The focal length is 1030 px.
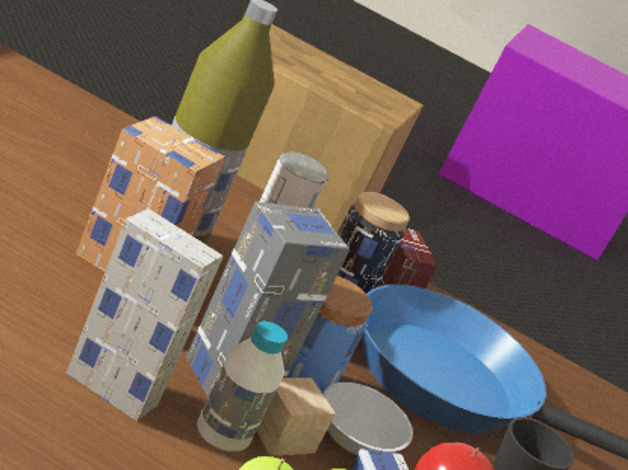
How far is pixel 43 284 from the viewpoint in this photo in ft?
3.481

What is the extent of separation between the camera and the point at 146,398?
92.9 centimetres

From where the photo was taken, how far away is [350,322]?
1020mm

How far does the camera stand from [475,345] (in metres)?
1.296

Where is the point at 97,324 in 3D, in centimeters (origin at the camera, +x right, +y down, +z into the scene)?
(-19.2, 7.9, 92.8)

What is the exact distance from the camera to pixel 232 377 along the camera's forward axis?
0.927 metres

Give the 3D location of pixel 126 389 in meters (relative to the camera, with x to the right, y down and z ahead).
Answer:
(-0.167, 0.138, 0.935)

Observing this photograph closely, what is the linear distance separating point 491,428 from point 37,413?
0.500m

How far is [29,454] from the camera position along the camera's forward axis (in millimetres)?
856

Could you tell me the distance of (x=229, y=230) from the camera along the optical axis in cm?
132.1

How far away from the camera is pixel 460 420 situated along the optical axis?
3.665ft

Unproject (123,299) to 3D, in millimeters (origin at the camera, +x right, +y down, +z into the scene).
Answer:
(-166, 56, 909)

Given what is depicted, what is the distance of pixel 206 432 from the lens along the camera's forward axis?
0.956 meters
